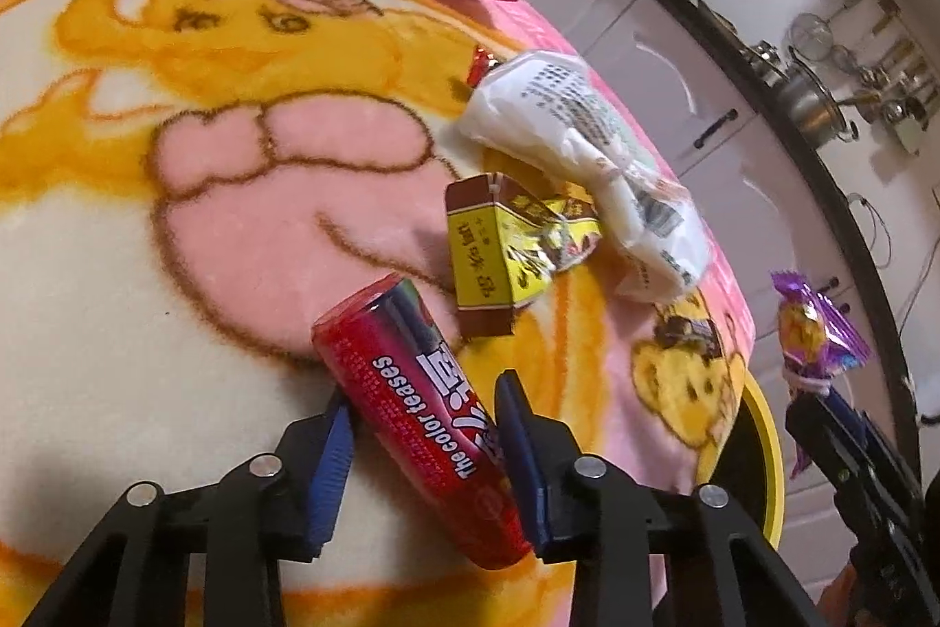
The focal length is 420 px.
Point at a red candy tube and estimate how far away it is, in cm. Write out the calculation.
Position in the image: (423, 420)
Edge pixels: (391, 454), (481, 402)
Size in the image = √((481 - 391)² + (454 - 402)²) = 104 px
Real size ≈ 2.6 cm
Depth = focal length · real size / size in the image = 420 · 2.6 / 104 = 10.5 cm
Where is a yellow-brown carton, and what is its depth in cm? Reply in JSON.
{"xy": [485, 256], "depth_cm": 14.6}
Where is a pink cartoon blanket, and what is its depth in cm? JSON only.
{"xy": [81, 194], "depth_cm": 10.8}
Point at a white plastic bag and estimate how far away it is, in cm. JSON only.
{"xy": [587, 146], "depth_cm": 19.5}
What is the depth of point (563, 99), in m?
0.19
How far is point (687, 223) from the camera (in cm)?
18.8
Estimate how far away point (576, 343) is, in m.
0.19
